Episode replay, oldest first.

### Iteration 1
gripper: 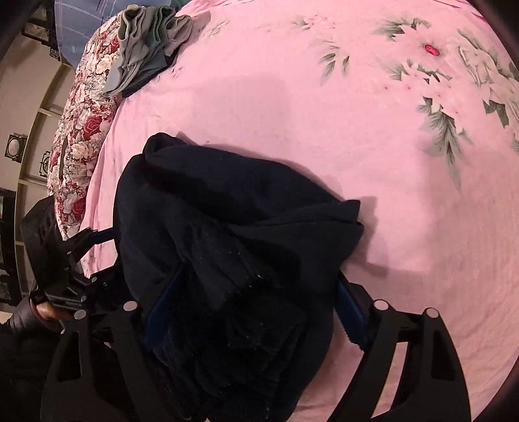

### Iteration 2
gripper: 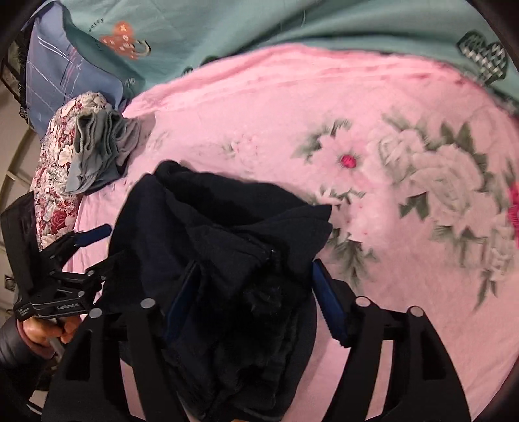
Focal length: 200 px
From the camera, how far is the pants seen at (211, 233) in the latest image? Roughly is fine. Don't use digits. Five inches.
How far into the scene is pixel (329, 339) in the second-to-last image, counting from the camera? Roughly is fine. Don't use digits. Four inches.
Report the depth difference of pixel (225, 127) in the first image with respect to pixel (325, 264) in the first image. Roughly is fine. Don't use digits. Three inches.
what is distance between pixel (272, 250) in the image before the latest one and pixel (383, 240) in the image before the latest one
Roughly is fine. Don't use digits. Three inches.
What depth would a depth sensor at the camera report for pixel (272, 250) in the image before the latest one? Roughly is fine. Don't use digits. Four inches.
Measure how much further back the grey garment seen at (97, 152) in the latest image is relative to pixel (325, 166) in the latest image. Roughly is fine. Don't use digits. Three inches.
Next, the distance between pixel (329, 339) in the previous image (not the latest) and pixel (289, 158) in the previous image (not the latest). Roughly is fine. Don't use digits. Five inches.
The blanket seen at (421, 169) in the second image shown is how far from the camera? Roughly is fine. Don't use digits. Six inches.
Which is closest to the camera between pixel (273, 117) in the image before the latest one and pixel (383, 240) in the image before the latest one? Pixel (383, 240) in the image before the latest one.
